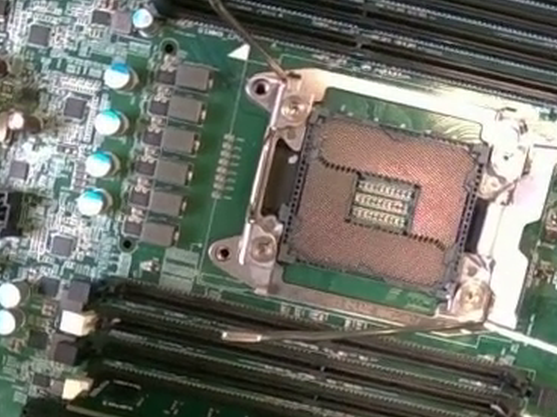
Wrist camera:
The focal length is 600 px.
**Question:** Check whether the distance from the camera to the point at 485,378 is below 450mm.
**Answer:** Yes

**Question:** Check whether the distance from the camera to the point at 35,293 is below 340mm.
**Answer:** Yes

**Question:** Check whether the distance from the camera to the point at 140,145 is below 87mm.
**Answer:** No

